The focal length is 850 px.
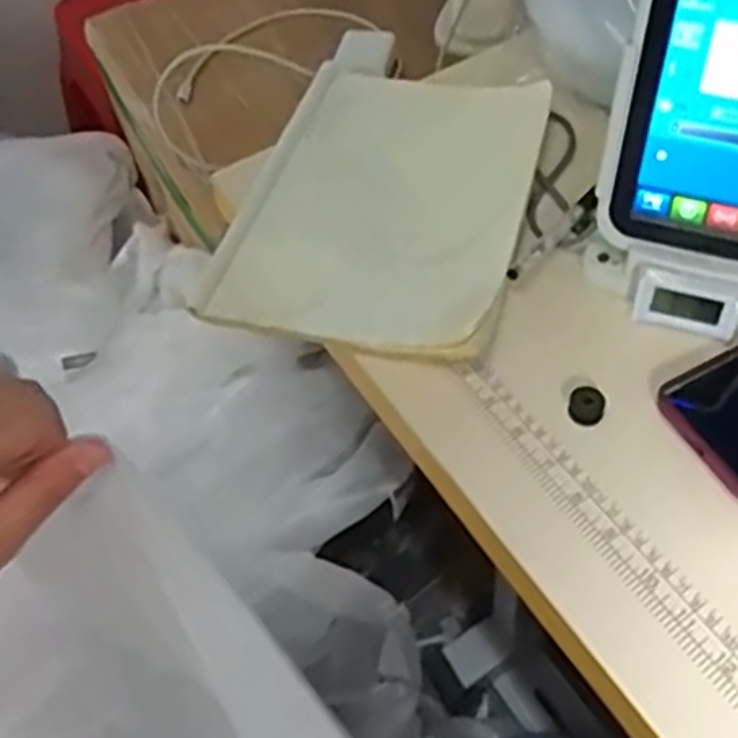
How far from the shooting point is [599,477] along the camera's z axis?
1.528 feet

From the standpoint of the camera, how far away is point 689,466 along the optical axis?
0.453 meters

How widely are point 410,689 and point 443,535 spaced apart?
342mm

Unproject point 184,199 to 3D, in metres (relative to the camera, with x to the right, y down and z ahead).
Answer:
(-0.183, -0.168, 0.852)

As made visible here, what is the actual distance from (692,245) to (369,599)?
0.413 meters

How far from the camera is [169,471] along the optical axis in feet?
2.514

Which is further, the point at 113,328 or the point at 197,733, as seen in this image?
the point at 113,328

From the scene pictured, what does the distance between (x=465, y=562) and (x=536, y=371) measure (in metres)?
0.731

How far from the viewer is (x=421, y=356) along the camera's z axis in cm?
51.0

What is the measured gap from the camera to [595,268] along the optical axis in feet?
1.806

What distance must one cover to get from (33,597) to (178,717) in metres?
0.108

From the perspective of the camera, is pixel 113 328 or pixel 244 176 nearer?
pixel 244 176

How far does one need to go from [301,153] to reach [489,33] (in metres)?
0.288

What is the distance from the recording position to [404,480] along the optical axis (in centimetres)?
79.6

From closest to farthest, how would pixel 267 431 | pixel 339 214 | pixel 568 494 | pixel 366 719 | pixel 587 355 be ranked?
pixel 568 494 → pixel 587 355 → pixel 339 214 → pixel 267 431 → pixel 366 719

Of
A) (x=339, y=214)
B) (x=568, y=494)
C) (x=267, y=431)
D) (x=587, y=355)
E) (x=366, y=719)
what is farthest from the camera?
(x=366, y=719)

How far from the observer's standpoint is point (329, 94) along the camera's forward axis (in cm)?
66.2

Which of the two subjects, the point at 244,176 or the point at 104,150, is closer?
the point at 244,176

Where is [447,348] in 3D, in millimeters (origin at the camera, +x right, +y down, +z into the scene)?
(46, -12, 495)

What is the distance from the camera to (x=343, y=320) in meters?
0.530

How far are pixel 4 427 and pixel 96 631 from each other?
20.7 cm

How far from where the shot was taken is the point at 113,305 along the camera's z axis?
0.832 m

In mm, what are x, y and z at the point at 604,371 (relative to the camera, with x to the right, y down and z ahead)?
(141, 2, 507)
